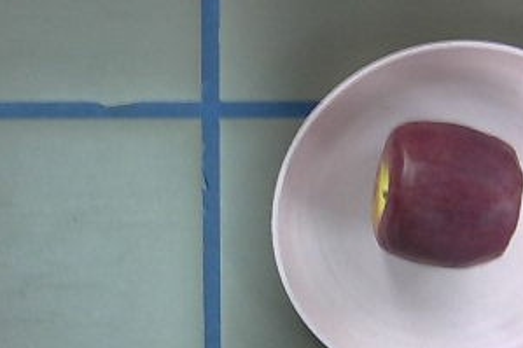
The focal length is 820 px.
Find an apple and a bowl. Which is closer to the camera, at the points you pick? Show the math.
Apple: pixel (448, 191), depth ≈ 38.8 cm
Bowl: pixel (432, 327), depth ≈ 48.0 cm
Compare the depths: 38.8 < 48.0
Closer to the camera: apple
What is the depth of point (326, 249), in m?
0.470
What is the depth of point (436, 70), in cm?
43.9
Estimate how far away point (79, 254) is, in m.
0.479
